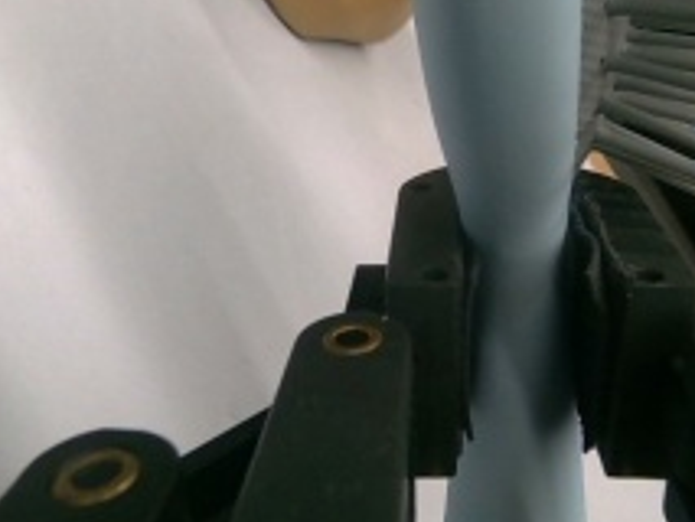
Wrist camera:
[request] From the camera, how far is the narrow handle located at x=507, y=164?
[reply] About 7.5 centimeters
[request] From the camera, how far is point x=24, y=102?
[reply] About 16.6 centimeters
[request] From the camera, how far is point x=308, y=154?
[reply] About 22.5 centimeters
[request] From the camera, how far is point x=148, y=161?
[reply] About 18.1 centimeters
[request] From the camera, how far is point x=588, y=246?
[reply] About 8.4 centimeters
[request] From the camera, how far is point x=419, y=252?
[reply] About 8.2 centimeters
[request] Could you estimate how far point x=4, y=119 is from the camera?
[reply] About 16.0 centimeters
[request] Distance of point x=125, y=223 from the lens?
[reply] About 16.8 centimeters
